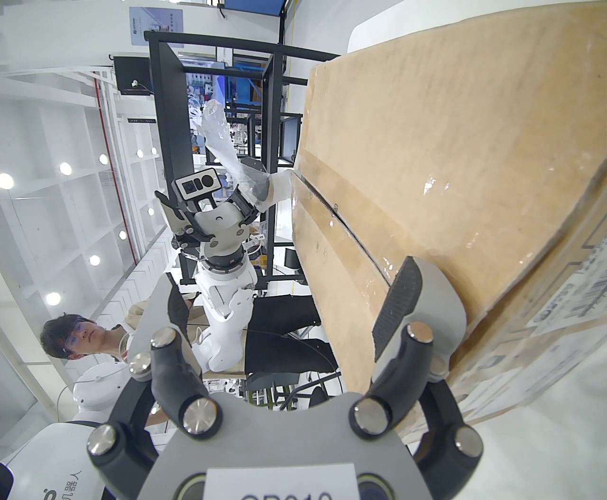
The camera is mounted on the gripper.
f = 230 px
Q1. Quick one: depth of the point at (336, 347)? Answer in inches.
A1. 8

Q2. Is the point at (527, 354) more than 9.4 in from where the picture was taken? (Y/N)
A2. N

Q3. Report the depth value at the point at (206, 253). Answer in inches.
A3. 12

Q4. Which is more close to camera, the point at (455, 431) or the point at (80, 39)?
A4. point at (455, 431)

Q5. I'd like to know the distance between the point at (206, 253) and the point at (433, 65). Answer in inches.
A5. 11

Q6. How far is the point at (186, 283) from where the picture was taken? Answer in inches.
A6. 34

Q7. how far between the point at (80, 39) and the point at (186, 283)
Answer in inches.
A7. 152

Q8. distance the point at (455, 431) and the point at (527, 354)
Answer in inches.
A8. 3

